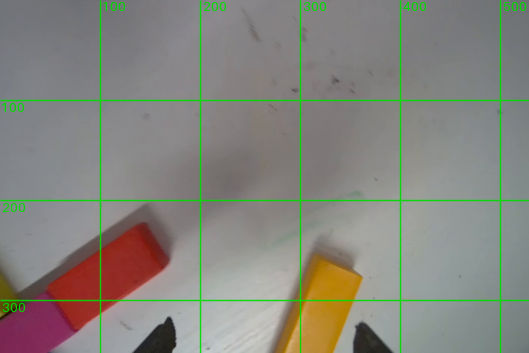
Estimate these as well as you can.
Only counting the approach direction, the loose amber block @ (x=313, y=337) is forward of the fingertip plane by 3.7 cm.
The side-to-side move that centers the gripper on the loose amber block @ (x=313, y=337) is 3.3 cm to the right.
